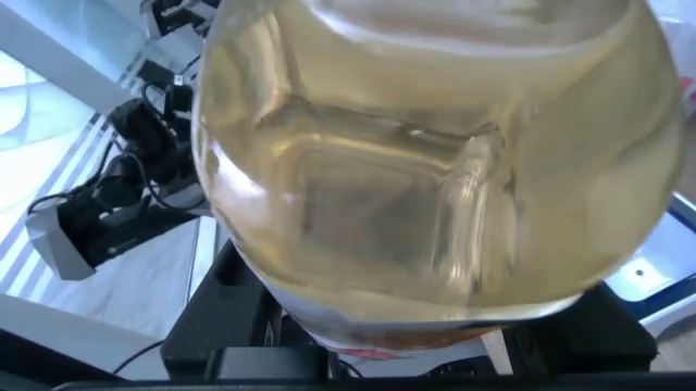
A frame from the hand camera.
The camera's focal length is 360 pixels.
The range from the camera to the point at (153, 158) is 58.4 cm.
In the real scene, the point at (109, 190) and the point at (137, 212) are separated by 5.5 cm, point to point.
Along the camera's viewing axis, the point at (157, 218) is 59.6 cm out.
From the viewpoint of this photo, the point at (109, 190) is 58.2 cm away.
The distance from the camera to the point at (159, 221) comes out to 59.6 cm.
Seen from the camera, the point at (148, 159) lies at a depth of 58.5 cm.
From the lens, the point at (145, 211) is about 60.0 cm away.
